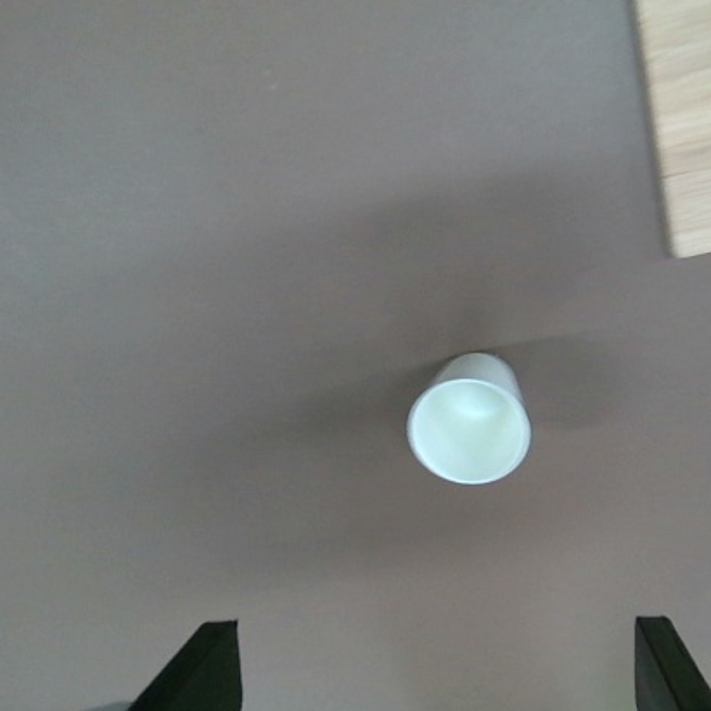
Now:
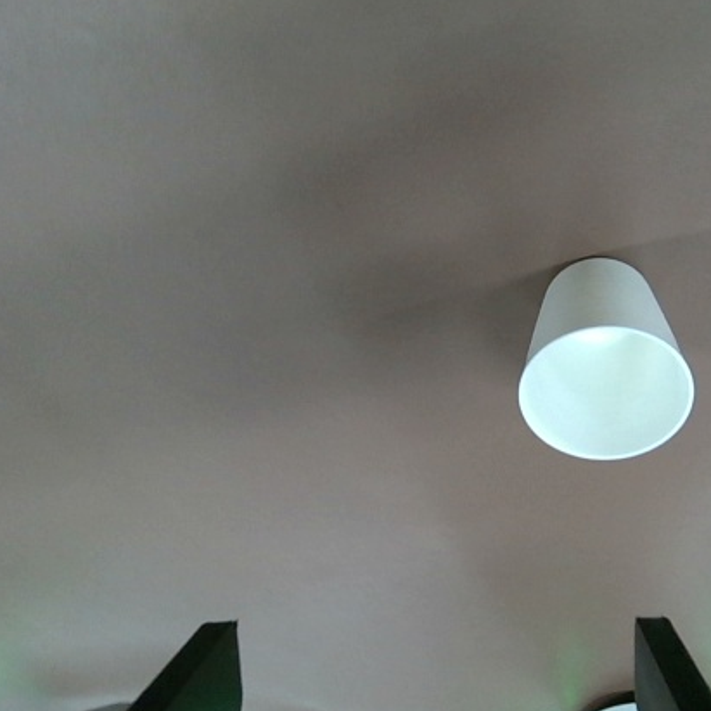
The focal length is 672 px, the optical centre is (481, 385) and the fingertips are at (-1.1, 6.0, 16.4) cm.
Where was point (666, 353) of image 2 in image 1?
[515, 410]
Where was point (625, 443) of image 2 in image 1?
[488, 473]
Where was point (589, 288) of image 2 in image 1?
[464, 366]
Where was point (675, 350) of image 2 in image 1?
[520, 405]
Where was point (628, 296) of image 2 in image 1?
[492, 373]
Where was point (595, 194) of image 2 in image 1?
[473, 309]
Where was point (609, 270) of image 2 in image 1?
[482, 358]
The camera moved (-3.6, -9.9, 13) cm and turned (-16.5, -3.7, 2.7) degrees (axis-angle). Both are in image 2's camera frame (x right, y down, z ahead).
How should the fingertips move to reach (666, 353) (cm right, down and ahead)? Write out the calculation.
In image 1: (515, 410)
Lens distortion: small
Corrected for the turn = (515, 410) rotated by (16.5, 3.7, -2.7) degrees = (557, 210)
Parallax in y = 210 - 353 = -143 px
Pixels from centre = 210 - 385 = -175 px
Depth = (focal length * move down - pixels from centre * move ahead) / parallax = (672 * (-9.9) - (-175) * 13) / (-143) = (-6652.8 - (-2275)) / (-143) = -4377.8 / (-143) = 30.6 cm
Right of the camera = (x - centre x) * depth / focal length = (666 - 481) * 30.6 / 672 = 8.4 cm
Down from the camera = (y - centre y) * depth / focal length = (353 - 385) * 30.6 / 672 = -1.5 cm
From the fingertips = (right, down, depth) - fingertips = (8.4, -1.5, 30.6) - (-1.1, 6.0, 16.4) = (9.5, -7.5, 14.2) cm
If I closed now, would that point be between the fingertips? no
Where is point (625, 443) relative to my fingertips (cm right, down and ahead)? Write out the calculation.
In image 1: (488, 473)
Lens distortion: small
Corrected for the turn = (488, 473) rotated by (16.5, 3.7, -2.7) degrees = (531, 277)
Parallax in y = 277 - 443 = -166 px
Pixels from centre = 277 - 385 = -108 px
Depth = (focal length * move down - pixels from centre * move ahead) / parallax = (672 * (-9.9) - (-108) * 13) / (-166) = (-6652.8 - (-1404)) / (-166) = -5248.8 / (-166) = 31.6 cm
Right of the camera = (x - centre x) * depth / focal length = (625 - 481) * 31.6 / 672 = 6.8 cm
Down from the camera = (y - centre y) * depth / focal length = (443 - 385) * 31.6 / 672 = 2.7 cm
From the fingertips = (right, down, depth) - fingertips = (6.8, 2.7, 31.6) - (-1.1, 6.0, 16.4) = (7.9, -3.3, 15.2) cm
If I closed now, would that point be between the fingertips? no
